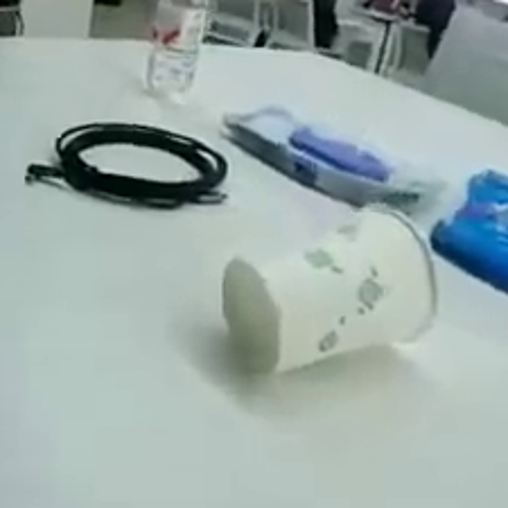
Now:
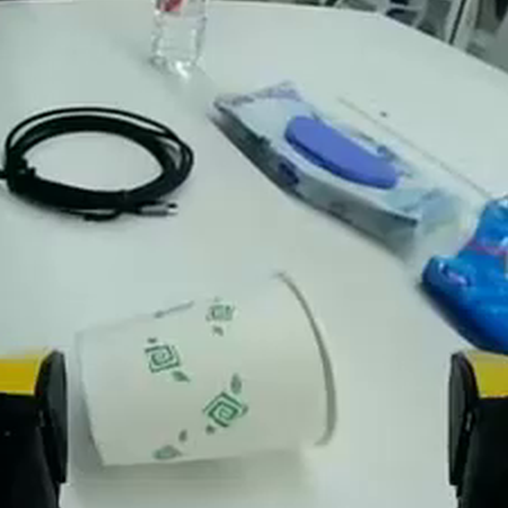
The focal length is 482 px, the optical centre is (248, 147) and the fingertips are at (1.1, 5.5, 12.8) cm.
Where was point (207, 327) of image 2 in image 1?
[345, 239]
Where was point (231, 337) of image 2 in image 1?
[364, 240]
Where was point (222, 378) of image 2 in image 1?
[364, 268]
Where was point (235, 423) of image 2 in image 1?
[378, 304]
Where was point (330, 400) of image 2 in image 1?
[434, 294]
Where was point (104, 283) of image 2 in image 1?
[194, 252]
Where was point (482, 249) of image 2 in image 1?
[474, 210]
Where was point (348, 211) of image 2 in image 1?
[363, 194]
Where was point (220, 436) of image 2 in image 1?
[366, 318]
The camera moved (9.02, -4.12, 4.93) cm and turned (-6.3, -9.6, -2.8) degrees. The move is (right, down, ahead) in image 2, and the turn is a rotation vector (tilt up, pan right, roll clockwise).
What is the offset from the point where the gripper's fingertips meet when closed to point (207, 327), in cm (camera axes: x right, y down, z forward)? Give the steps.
In image 1: (345, 239)
Lens distortion: small
Corrected for the turn = (345, 239) rotated by (6.3, 9.6, 2.8) degrees = (427, 195)
Parallax in x = 427 − 207 = 220 px
Pixels from centre = 427 − 248 = 179 px
Depth = (focal length × move right − pixels from centre × move ahead) / parallax = (482 × 9.02 − 179 × 4.93) / 220 = (4347.64 − 882.47) / 220 = 3465.17 / 220 = 15.8 cm
Right of the camera ≈ -1.4 cm
Down from the camera ≈ 6.3 cm
Offset = (right, down, depth) − fingertips = (-1.4, 6.3, 15.8) − (1.1, 5.5, 12.8) = (-2.5, 0.8, 3.0) cm
Between the fingers? no
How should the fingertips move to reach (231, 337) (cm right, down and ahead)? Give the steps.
In image 1: (364, 240)
Lens distortion: large, but it mostly cancels out here
Corrected for the turn = (364, 240) rotated by (6.3, 9.6, 2.8) degrees = (448, 197)
Parallax in x = 448 − 231 = 217 px
Pixels from centre = 448 − 248 = 200 px
Depth = (focal length × move right − pixels from centre × move ahead) / parallax = (482 × 9.02 − 200 × 4.93) / 217 = (4347.64 − 986) / 217 = 3361.64 / 217 = 15.5 cm
Right of the camera ≈ -0.6 cm
Down from the camera ≈ 6.5 cm
Offset = (right, down, depth) − fingertips = (-0.6, 6.5, 15.5) − (1.1, 5.5, 12.8) = (-1.7, 1.0, 2.7) cm
Between the fingers? no
